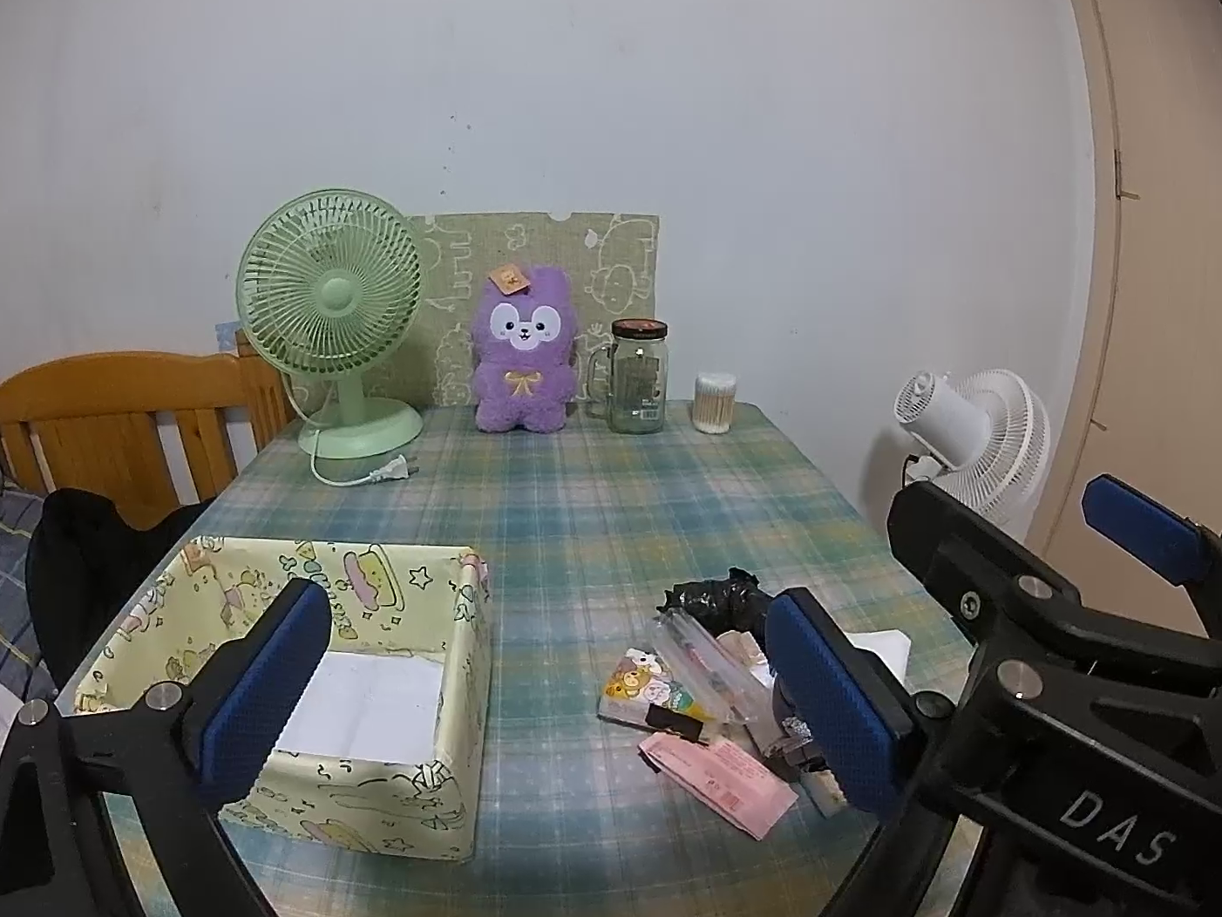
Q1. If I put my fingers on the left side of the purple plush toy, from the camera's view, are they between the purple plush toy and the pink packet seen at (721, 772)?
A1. no

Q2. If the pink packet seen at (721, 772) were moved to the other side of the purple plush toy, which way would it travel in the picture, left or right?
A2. left

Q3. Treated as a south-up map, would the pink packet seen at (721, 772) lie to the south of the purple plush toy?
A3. no

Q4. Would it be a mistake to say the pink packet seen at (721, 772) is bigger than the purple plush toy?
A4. yes

